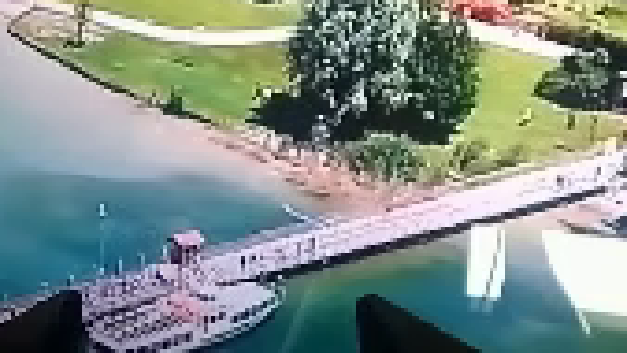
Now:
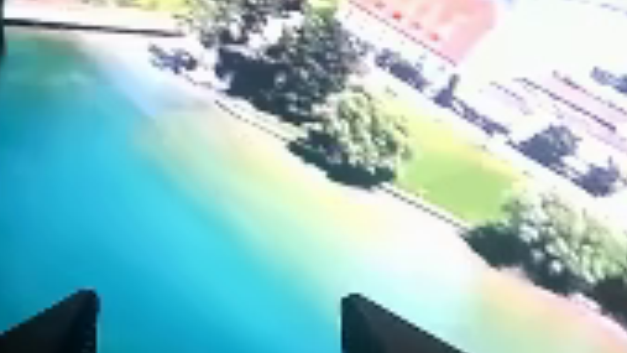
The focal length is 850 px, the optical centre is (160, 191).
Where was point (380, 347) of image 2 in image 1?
on the gripper
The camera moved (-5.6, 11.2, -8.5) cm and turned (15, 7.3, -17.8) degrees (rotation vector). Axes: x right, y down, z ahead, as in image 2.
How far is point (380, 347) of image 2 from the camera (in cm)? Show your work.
Match in image 1: it moves with the camera, so can't triangulate
Depth by eye: about 13.9 cm
